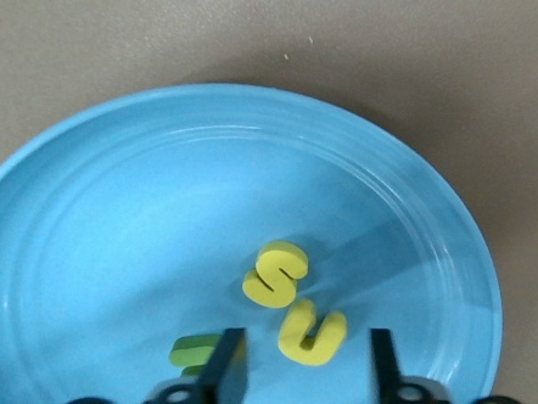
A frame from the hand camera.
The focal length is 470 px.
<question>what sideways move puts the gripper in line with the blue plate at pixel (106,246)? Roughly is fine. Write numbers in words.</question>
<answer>eight centimetres to the left</answer>
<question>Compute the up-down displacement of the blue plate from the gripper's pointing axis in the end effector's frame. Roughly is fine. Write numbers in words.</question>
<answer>three centimetres up</answer>
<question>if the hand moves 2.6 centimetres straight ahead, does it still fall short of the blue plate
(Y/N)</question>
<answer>N</answer>
